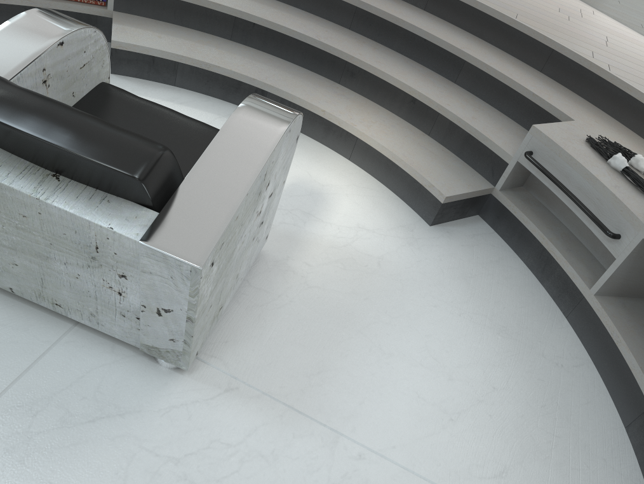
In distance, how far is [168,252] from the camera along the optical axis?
1216 millimetres

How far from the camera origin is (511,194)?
2.65m

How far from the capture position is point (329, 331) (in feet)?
6.28

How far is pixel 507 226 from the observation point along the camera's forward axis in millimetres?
2633

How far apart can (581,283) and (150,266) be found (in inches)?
69.5

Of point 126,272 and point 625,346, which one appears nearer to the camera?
point 126,272

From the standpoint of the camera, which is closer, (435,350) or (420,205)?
(435,350)

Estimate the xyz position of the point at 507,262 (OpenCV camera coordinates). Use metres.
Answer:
(0.83, 0.09, 2.53)

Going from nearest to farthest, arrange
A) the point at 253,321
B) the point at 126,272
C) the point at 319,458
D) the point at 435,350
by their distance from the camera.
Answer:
the point at 126,272 → the point at 319,458 → the point at 253,321 → the point at 435,350

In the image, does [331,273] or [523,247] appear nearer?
[331,273]

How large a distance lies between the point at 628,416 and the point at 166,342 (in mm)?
1594

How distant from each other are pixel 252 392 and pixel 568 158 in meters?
1.60

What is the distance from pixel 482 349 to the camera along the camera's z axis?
6.79 feet

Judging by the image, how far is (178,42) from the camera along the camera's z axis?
111 inches

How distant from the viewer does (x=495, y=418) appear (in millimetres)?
1847

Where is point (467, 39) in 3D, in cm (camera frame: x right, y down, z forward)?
(81, -113, 311)

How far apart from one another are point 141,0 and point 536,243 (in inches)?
89.7

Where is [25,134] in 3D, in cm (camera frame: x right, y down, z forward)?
(-60, -22, 113)

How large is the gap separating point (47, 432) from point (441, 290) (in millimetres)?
1458

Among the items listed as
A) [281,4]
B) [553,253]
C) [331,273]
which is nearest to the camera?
[331,273]

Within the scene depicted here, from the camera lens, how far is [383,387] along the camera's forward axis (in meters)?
1.81

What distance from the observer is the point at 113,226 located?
1233 millimetres

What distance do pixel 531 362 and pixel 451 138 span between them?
3.87 feet
